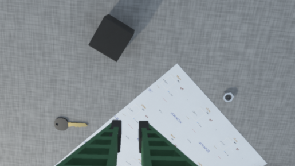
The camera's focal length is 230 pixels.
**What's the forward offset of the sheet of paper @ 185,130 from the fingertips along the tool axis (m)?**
About 0.147 m, forward only.

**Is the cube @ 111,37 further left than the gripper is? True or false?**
true

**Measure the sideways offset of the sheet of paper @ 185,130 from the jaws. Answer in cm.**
About 7.9 cm right.

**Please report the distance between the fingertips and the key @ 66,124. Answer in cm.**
Around 19.8 cm, I'd say.

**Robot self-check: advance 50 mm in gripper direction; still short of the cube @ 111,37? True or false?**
true

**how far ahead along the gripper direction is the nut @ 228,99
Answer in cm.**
14.3 cm or so.

